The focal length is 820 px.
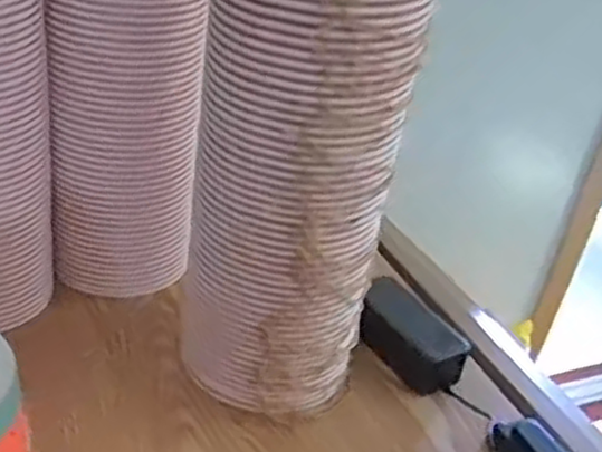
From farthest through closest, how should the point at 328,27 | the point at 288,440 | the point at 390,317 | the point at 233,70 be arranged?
the point at 390,317
the point at 288,440
the point at 233,70
the point at 328,27

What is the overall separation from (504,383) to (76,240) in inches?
18.14

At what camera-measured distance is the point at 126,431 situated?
712mm

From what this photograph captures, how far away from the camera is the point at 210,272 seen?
2.438 ft

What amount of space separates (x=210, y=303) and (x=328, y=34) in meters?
0.29

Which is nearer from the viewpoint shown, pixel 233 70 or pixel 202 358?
pixel 233 70

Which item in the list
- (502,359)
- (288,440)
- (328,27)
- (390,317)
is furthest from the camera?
(502,359)

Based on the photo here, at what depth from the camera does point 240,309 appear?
730 millimetres

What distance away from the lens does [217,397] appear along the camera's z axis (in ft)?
2.48

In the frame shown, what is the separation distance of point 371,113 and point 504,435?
1.124 ft

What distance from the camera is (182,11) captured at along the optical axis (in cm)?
74.4

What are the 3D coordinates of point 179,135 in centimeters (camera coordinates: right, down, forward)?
(-11.9, -8.8, 79.7)

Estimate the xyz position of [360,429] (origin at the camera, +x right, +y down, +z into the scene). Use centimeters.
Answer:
(5.5, 19.2, 77.8)

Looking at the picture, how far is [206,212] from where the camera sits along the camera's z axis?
72.4cm

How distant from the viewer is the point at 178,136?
798mm

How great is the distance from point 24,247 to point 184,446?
24.9 centimetres

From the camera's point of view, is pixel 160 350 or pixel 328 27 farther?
pixel 160 350

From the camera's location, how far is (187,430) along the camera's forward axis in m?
0.73

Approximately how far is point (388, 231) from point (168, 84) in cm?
41.1

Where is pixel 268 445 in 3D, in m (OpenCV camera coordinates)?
(-0.029, 0.198, 0.733)

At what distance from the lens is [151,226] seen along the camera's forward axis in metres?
0.84

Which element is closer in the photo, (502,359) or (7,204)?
(7,204)

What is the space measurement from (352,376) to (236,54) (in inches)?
13.92
